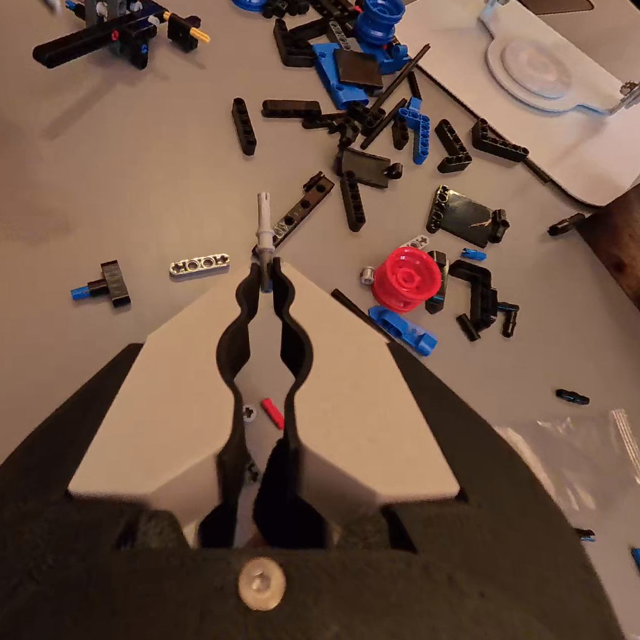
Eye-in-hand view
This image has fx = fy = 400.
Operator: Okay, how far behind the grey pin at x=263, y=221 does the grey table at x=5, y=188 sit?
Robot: 30 mm
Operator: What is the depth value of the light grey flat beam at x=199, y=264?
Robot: 197 mm
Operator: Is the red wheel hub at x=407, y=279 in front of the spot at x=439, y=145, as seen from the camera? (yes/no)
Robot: Yes
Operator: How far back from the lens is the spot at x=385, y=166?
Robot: 263 mm
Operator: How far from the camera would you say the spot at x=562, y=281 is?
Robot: 278 mm
